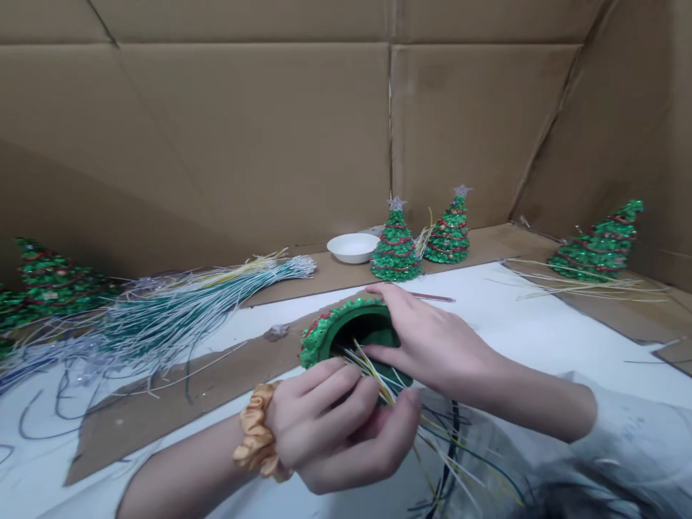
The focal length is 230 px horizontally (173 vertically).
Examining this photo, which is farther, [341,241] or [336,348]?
[341,241]

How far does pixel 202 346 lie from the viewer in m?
0.349

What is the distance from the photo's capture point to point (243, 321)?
386mm

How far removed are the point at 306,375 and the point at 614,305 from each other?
466 millimetres

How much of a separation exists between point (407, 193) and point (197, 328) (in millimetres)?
510

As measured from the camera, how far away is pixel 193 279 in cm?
50.1

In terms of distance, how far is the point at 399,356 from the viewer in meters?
0.174

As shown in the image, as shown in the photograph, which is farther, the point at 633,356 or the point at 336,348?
the point at 633,356

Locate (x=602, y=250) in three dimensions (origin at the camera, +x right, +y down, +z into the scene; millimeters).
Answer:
(418, -19, 335)

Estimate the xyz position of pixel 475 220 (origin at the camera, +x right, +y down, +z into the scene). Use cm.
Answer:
(35.0, -13.8, 58.3)

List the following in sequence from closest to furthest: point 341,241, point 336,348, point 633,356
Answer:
point 336,348, point 633,356, point 341,241

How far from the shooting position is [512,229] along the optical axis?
1.847ft

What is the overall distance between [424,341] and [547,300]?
0.333 m

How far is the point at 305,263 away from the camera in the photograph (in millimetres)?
464

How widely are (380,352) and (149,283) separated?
0.549 m

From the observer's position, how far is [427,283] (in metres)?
0.414

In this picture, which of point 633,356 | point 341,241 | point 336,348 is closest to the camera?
point 336,348

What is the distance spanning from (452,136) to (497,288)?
0.392 m

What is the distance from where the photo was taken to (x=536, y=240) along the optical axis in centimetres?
50.5

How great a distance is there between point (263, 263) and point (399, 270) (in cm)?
28.3

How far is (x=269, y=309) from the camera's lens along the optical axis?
408 mm

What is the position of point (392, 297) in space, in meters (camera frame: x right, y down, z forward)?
(0.038, 0.042, 0.185)
